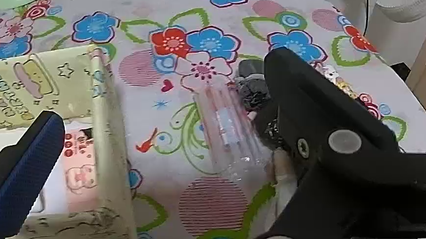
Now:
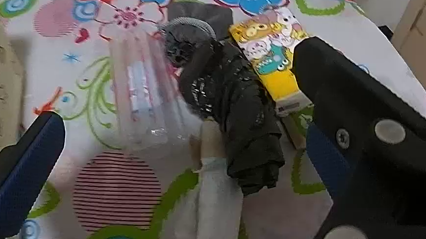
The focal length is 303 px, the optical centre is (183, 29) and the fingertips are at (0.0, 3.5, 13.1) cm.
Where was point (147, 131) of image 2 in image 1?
[237, 160]
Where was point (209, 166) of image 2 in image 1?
[282, 181]
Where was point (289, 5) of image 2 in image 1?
[327, 59]
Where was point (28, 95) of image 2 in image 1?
[128, 134]
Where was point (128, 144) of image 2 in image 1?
[222, 170]
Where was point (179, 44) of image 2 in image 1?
[253, 94]
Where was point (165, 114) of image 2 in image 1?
[248, 146]
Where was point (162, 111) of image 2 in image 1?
[246, 144]
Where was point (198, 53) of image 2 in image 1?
[271, 101]
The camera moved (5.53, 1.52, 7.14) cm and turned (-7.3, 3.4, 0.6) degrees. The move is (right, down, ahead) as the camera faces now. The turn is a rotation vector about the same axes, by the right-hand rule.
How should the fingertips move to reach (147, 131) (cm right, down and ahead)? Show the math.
Same point in image 1: (237, 160)
Lens distortion: too large to triangulate
Depth by eye ≈ 18.0 cm
Right of the camera ≈ -2.3 cm
Down from the camera ≈ 6.4 cm
Offset = (right, down, depth) - fingertips = (-2.3, 6.4, 18.0) - (0.0, 3.5, 13.1) = (-2.3, 2.9, 4.9) cm
Would closing now pinch that exact spot? no
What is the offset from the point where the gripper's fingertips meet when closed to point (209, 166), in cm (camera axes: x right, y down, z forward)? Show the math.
Same point in image 1: (282, 181)
Lens distortion: too large to triangulate
Depth by eye ≈ 16.5 cm
Right of the camera ≈ 1.5 cm
Down from the camera ≈ 8.1 cm
Offset = (right, down, depth) - fingertips = (1.5, 8.1, 16.5) - (0.0, 3.5, 13.1) = (1.5, 4.6, 3.4) cm
Would closing now pinch that exact spot? no
